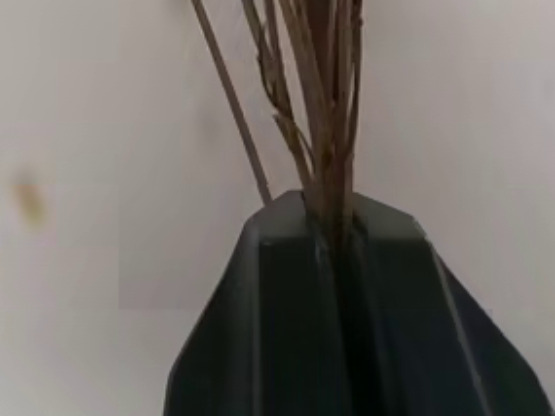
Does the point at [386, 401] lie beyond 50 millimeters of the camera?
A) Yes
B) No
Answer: A)
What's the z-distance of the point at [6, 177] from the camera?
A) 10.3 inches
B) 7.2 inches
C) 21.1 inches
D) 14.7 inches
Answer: B)
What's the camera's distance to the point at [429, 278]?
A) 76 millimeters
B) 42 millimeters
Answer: A)
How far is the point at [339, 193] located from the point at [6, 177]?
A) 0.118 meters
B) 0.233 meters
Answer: A)
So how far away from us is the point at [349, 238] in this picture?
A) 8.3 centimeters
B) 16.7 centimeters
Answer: A)
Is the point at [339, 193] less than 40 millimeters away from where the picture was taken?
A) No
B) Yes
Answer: A)
